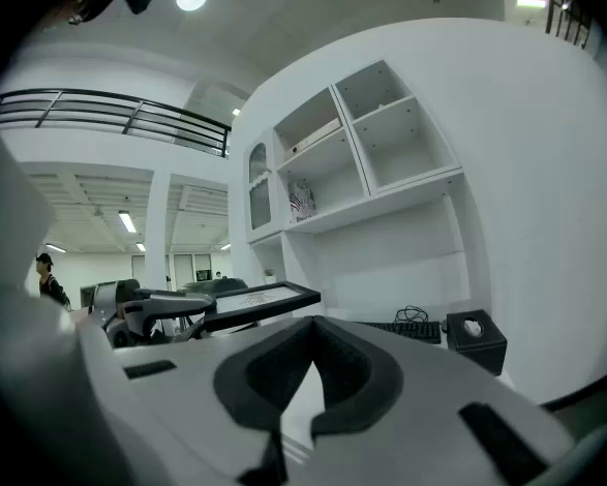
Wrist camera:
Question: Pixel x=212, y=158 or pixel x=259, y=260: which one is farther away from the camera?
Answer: Pixel x=212, y=158

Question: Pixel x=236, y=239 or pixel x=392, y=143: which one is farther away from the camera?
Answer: Pixel x=236, y=239

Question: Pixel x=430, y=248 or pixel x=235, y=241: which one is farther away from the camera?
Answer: Pixel x=235, y=241

